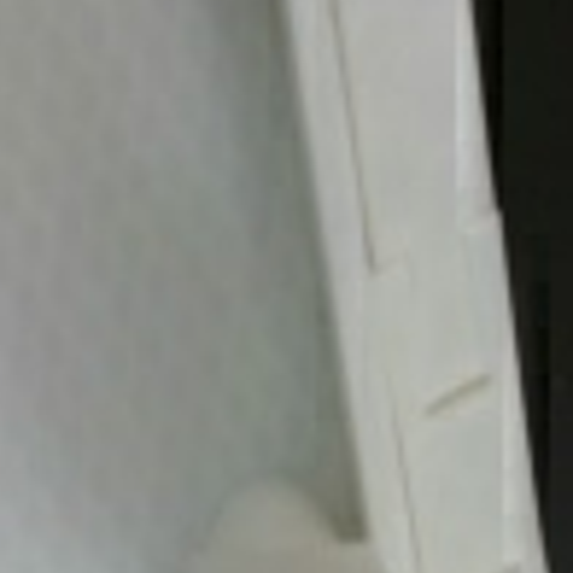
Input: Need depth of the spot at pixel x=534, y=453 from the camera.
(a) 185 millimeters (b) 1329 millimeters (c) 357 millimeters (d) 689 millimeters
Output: (a) 185 millimeters
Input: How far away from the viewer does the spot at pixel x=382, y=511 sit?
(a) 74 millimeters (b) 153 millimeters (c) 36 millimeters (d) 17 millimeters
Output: (b) 153 millimeters
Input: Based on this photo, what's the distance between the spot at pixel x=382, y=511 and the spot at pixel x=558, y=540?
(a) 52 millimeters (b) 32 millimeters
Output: (a) 52 millimeters
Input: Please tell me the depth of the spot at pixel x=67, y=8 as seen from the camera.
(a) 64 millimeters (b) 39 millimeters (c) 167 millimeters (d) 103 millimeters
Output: (c) 167 millimeters
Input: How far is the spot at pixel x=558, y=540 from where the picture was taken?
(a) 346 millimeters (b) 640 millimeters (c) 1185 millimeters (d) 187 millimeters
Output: (d) 187 millimeters
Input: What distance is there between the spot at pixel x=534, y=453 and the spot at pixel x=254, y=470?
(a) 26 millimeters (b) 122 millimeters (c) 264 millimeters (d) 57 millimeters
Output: (d) 57 millimeters
